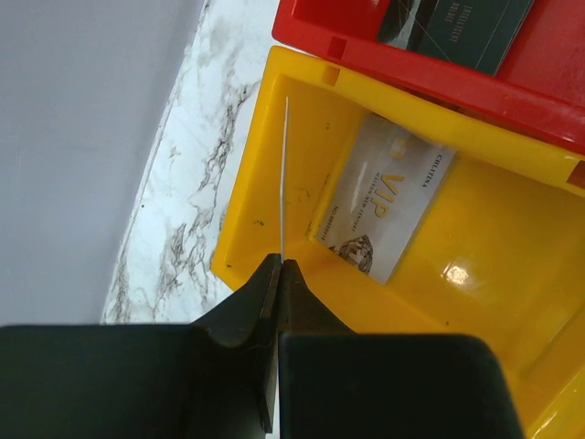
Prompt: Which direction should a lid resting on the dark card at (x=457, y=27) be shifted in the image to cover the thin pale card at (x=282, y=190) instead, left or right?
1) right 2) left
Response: 2

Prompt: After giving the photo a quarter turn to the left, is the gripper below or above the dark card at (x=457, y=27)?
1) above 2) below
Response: 2

